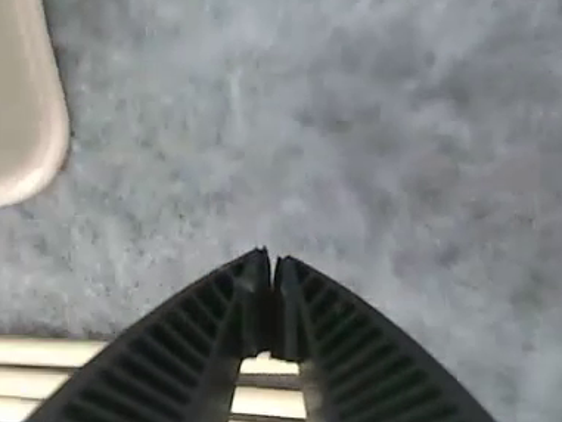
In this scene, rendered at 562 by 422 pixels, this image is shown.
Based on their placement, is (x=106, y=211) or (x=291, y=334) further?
(x=106, y=211)

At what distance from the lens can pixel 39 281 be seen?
0.169 m

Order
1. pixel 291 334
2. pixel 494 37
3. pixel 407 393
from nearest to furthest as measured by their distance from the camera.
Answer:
pixel 407 393
pixel 291 334
pixel 494 37

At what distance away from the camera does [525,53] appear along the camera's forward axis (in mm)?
143

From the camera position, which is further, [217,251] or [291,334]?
[217,251]

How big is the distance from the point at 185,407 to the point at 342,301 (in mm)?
34

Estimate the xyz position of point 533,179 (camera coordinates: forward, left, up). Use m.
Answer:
(0.144, -0.056, 0.007)

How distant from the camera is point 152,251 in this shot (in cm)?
16.3

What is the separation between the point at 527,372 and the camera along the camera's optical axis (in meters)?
0.147

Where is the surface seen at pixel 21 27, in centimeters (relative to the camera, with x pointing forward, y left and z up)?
(15.9, 6.1, 4.3)

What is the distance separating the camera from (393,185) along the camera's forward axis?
5.93 inches

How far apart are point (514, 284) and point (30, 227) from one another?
116mm

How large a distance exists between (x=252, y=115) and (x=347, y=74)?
0.079 feet

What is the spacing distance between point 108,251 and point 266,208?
40 millimetres

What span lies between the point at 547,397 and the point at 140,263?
98 mm

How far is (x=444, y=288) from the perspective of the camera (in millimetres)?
150

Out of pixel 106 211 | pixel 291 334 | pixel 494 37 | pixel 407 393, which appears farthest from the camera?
pixel 106 211

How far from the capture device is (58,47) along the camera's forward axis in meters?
0.164

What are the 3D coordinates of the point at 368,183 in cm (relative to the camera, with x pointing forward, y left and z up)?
(15.2, -2.0, 0.6)

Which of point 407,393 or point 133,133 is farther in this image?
point 133,133

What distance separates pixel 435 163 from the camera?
0.148 metres

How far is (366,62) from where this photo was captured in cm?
15.0

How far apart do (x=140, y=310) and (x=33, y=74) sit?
6.2 cm
